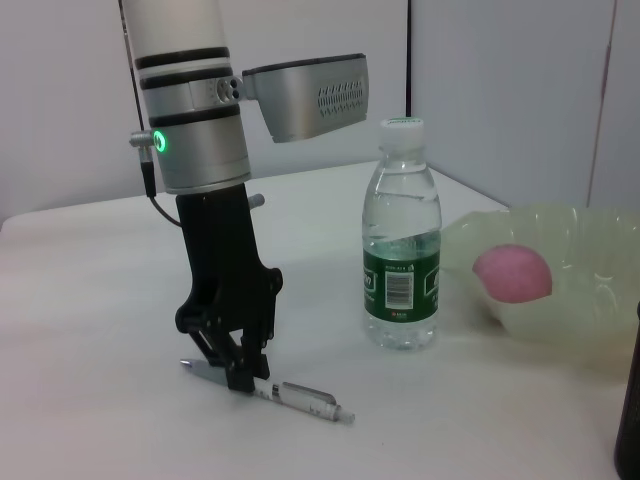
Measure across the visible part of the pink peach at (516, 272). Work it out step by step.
Actual size ≈ 5.6 cm
Endpoints: (482, 283), (546, 263)
Size in pixels = √((546 - 482)² + (283 - 263)²) = 67 px
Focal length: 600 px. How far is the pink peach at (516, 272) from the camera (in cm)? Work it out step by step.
Depth = focal length · actual size / size in pixels = 600 · 5.6 / 67 = 50.1 cm
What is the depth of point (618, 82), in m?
0.563
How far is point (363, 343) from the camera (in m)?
0.501
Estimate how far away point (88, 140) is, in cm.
84.4
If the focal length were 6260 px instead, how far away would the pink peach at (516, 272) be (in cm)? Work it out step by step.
Depth = focal length · actual size / size in pixels = 6260 · 5.6 / 67 = 523.2 cm
